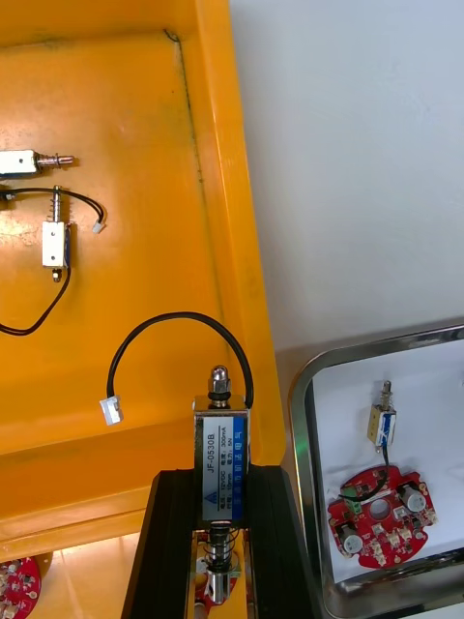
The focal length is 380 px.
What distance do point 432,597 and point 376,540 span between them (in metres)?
0.072

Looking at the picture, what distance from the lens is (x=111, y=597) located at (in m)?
0.317

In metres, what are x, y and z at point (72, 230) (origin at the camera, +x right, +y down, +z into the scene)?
(-0.102, -0.047, 0.257)

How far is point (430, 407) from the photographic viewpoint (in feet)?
1.055

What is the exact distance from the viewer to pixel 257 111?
26.0 centimetres

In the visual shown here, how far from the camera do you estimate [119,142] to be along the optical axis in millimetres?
250

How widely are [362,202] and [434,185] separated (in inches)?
2.31

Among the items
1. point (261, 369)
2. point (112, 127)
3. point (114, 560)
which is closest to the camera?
point (261, 369)

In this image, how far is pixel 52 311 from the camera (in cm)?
26.6

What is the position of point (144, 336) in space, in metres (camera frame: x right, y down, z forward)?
(-0.057, 0.026, 0.278)

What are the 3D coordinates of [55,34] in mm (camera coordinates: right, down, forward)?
(-102, -162, 229)

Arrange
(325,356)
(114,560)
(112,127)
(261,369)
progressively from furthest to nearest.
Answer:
(114,560), (325,356), (112,127), (261,369)

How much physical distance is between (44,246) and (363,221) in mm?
225

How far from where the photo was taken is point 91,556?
1.005 ft

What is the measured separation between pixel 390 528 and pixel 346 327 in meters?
0.185

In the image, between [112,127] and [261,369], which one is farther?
[112,127]

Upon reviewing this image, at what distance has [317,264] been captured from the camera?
28.7cm

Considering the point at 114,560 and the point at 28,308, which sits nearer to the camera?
the point at 28,308

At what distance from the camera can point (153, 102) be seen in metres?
0.248

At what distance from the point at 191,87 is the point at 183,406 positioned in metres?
0.224

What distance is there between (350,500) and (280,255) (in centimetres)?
21.8

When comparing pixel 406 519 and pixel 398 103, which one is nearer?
pixel 398 103

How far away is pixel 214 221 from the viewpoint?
0.816 feet
